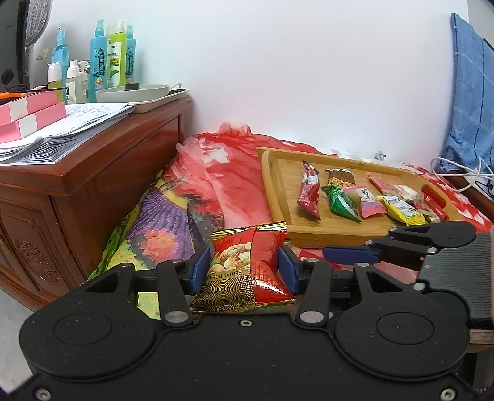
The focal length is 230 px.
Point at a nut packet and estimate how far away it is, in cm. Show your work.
Pixel: (340, 205)
Edges: (332, 212), (349, 198)
Span in the image = √((349 - 332)² + (212 - 198)²) = 22 px
Physical span ≈ 2.9 cm
Distance = focal length · physical span / span in the image = 230 · 2.9 / 22 = 30.3 cm
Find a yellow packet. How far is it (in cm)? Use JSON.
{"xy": [400, 210], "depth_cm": 28.0}
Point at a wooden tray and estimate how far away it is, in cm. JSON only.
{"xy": [289, 164], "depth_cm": 43.0}
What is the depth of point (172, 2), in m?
0.475
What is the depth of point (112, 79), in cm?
45.1
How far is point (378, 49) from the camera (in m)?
0.525
